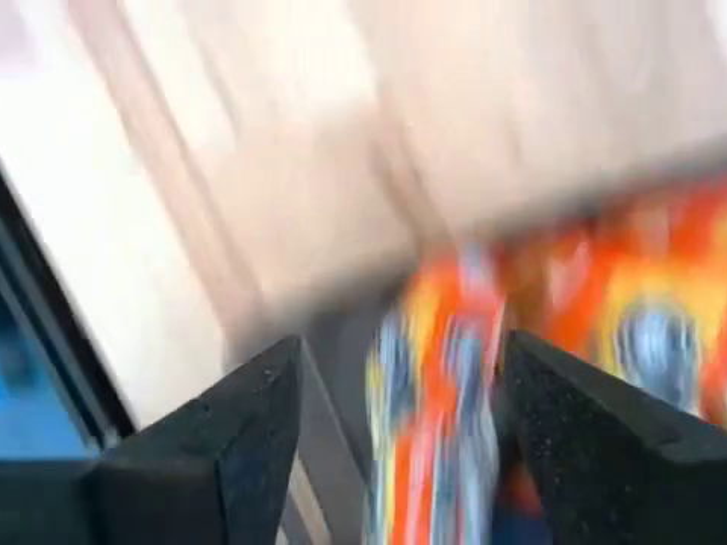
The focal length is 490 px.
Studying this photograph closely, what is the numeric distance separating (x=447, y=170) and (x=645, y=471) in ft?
0.574

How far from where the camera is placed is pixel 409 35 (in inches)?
8.48

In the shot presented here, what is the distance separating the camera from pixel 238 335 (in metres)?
0.240

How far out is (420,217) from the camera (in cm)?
22.6

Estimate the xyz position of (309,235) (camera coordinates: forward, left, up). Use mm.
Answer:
(231, 25, 17)

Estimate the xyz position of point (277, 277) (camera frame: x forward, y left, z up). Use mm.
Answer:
(235, 41, -3)

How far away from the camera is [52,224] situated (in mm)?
239

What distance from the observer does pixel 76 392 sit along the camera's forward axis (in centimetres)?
24.6

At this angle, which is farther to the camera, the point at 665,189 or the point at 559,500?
the point at 665,189

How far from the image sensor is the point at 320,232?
0.230 metres

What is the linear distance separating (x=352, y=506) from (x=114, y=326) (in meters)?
0.150

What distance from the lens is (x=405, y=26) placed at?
0.215 metres

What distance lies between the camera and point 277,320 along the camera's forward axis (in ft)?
0.779

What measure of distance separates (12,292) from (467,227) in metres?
0.222

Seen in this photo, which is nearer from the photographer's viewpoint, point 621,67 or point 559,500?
point 559,500

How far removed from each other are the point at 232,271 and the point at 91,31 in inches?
5.03

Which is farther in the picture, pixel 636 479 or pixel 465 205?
pixel 465 205
